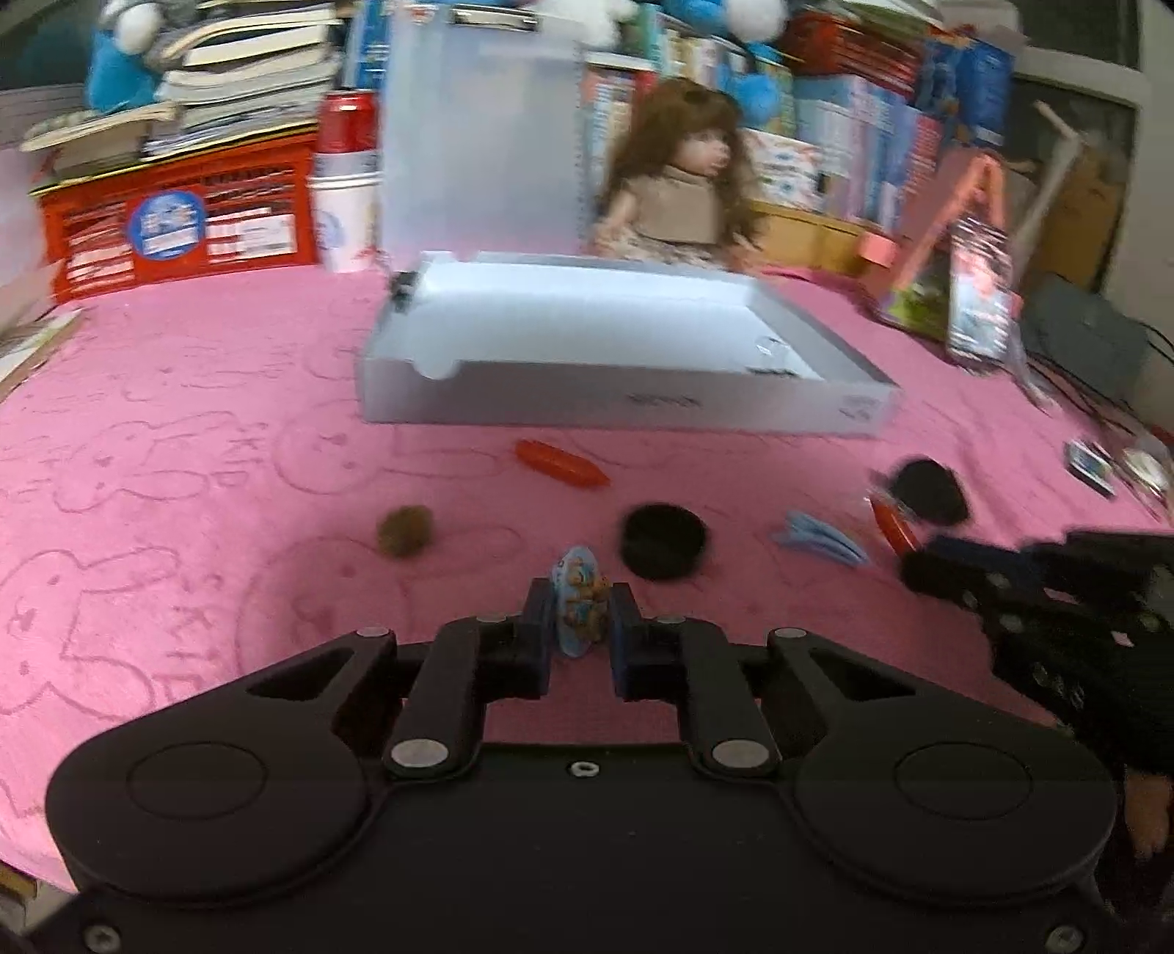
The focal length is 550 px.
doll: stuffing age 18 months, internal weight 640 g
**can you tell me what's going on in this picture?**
a black gripper holds a small patterned light blue object over a pink cloth scattered with little items, with an open white box, a doll and lots of books behind it.

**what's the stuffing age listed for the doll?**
18 months

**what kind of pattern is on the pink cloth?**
outlined cartoon animals and letters

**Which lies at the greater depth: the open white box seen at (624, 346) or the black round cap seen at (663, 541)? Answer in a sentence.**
I'd go with the open white box.

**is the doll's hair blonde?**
no, the doll's hair is brown.

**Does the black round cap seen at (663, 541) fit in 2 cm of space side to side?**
No.

